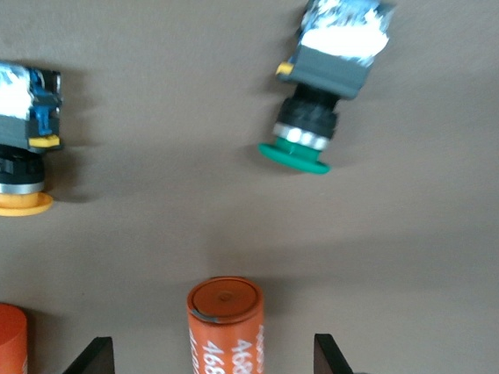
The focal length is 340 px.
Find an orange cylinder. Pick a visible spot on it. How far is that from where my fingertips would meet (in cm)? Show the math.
Where the fingertips would meet: at (215, 343), depth ≈ 16.4 cm
Orange cylinder: at (226, 305), depth ≈ 19.7 cm
Forward = object depth − fingertip depth = 19.7 − 16.4 = 3.3 cm
Right of the fingertips ≈ 0.4 cm
Down from the fingertips ≈ -1.0 cm
Distance = √(forward² + right² + down²) = √(3.3² + 0.4² + (-1.0)²) = 3.5 cm
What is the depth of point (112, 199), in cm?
20.7
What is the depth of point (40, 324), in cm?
24.6
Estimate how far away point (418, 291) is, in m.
0.218
